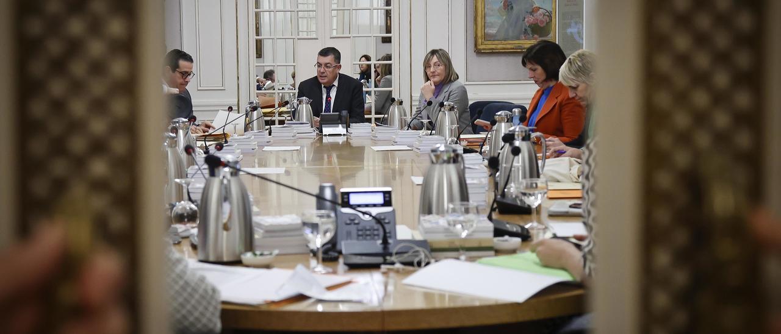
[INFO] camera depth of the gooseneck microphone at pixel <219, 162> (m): 2.793
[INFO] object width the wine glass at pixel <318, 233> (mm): 71
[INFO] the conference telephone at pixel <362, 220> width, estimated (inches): 6.4
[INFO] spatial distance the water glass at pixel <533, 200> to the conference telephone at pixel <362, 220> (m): 0.602
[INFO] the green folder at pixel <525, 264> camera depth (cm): 268.9
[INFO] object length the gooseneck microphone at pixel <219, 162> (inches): 18.0
